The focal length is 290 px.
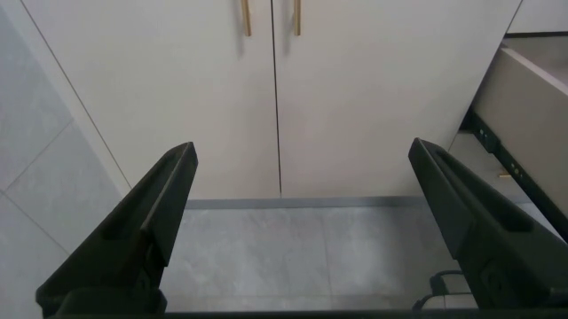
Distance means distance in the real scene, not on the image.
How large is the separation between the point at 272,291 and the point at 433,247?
18.59 inches

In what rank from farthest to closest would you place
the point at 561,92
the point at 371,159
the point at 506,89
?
the point at 371,159 → the point at 506,89 → the point at 561,92

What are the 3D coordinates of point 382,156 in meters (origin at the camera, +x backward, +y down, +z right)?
(-0.718, -0.019, 0.249)

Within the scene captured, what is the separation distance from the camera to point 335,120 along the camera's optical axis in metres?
0.64

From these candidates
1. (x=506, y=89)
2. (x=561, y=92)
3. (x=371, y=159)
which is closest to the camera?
(x=561, y=92)

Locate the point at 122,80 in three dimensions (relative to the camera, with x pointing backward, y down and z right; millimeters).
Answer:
(-566, -167, -318)

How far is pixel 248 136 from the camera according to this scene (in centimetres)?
67.1

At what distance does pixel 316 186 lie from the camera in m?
0.80

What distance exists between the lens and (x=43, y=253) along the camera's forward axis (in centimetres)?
54.7

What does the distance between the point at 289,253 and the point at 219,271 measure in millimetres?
201

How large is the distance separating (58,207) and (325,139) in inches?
23.12

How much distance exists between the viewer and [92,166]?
2.257ft

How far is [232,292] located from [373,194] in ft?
1.54

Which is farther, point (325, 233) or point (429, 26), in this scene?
point (325, 233)

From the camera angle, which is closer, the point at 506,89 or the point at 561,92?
the point at 561,92

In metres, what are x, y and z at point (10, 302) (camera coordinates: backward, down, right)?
(-0.481, 0.235, -0.462)

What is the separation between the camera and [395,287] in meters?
0.74

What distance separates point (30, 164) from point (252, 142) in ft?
1.40

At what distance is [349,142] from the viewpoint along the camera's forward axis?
0.69 meters

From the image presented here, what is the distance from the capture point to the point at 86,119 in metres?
0.63

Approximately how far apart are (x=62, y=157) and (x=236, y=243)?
487mm

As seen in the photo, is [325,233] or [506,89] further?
[325,233]

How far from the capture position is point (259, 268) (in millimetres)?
796
